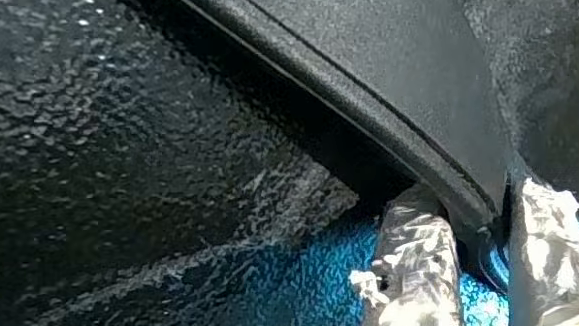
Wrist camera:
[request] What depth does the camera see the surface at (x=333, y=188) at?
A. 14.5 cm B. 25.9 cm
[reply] B
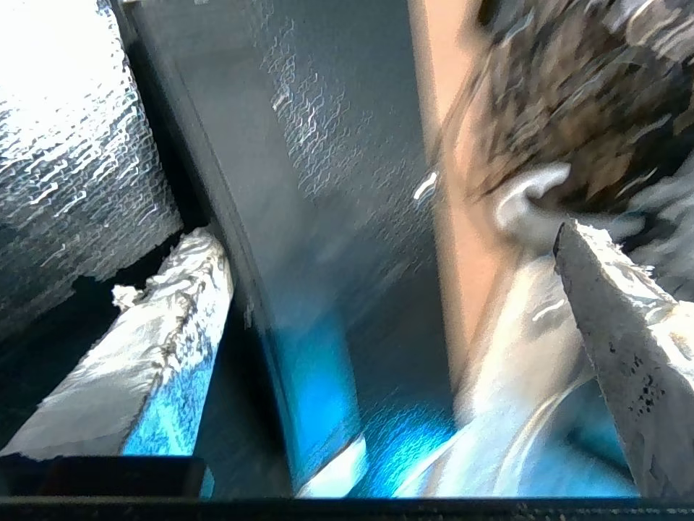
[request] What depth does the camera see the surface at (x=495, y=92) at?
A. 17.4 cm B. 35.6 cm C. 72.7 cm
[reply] B
